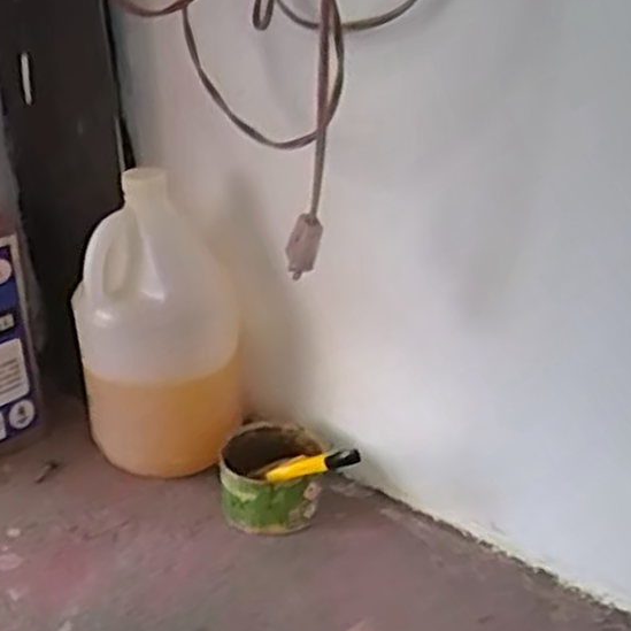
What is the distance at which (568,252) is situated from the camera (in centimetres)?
64.0

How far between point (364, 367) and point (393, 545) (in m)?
0.17

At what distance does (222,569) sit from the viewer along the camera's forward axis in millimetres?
786

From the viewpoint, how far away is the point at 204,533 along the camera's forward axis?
844 mm

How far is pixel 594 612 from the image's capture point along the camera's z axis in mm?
765

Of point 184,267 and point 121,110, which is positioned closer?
point 184,267

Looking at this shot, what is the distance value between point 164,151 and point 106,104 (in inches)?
3.00

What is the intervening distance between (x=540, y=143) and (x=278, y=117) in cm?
28.2

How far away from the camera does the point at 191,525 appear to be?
0.86 meters

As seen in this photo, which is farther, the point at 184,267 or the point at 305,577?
the point at 184,267

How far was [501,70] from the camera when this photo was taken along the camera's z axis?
0.66m

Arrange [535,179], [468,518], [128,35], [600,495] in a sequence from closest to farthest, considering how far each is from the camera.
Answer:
[535,179] → [600,495] → [468,518] → [128,35]

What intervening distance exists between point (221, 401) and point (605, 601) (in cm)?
40.1

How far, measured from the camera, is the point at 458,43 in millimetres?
715

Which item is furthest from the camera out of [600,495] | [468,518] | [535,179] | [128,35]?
[128,35]

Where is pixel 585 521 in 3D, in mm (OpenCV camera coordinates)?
(230, 175, 758)

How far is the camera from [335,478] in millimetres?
929

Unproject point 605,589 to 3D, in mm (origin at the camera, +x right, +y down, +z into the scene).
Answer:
(249, 235, 765)

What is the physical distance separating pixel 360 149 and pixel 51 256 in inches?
15.14

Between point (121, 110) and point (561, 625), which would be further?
point (121, 110)

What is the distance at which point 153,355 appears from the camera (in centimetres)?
86.9

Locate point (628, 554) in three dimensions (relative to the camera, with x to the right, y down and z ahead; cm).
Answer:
(26.0, 19.9, 74.2)

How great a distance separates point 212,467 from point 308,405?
120 millimetres
